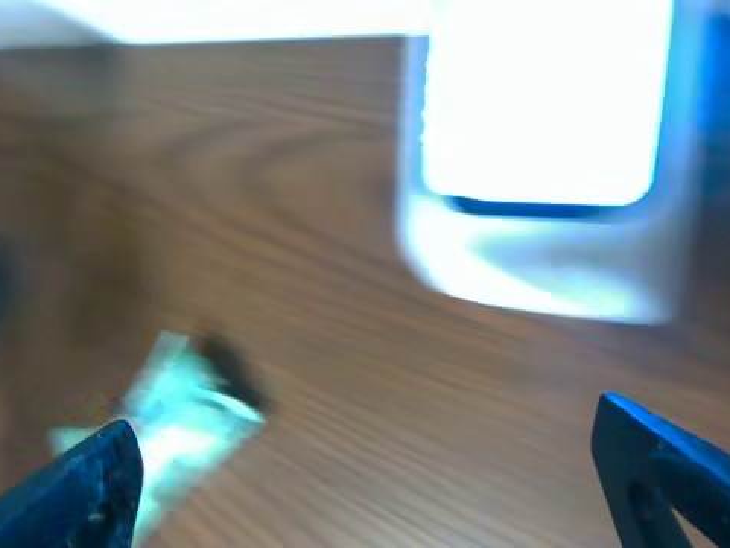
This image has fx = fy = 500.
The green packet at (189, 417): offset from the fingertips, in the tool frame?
8.8 cm to the left, 11.0 cm down, 13.5 cm forward

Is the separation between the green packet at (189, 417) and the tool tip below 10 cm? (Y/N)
N

